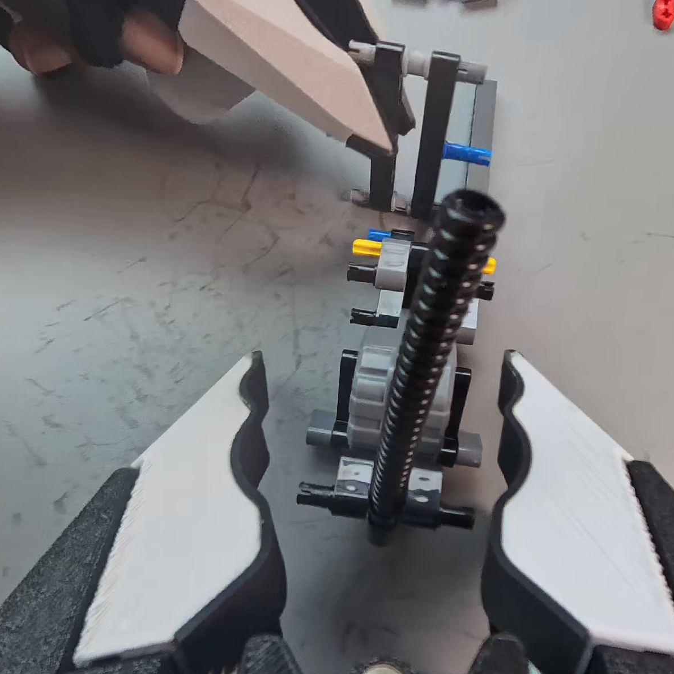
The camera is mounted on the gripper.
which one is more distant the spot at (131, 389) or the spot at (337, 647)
The spot at (131, 389).

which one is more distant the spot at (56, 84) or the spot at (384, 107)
The spot at (56, 84).

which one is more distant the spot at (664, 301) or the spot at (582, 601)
The spot at (664, 301).

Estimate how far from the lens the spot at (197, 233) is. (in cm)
About 18.9 cm.

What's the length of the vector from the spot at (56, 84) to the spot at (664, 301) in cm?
About 25.9 cm.

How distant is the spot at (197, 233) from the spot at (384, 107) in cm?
About 8.4 cm.

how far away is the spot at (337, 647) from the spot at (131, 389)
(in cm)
About 11.1 cm.

